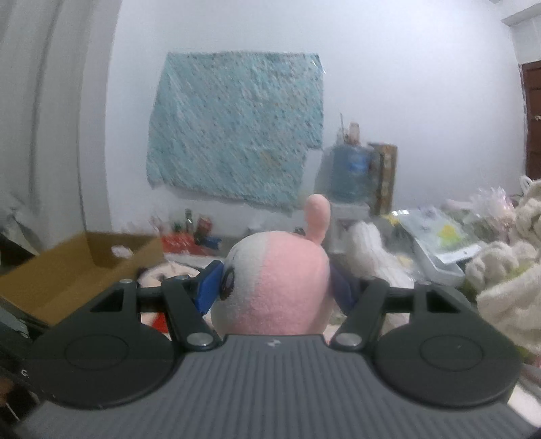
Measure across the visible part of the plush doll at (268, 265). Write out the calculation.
Actual span ≈ 5.3 cm
Endpoints: (224, 267), (329, 263)
Span in pixels = √((329 − 224)² + (267 − 263)²) = 105 px
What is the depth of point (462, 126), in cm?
161.6
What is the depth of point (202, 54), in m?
1.704
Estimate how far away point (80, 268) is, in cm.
55.9
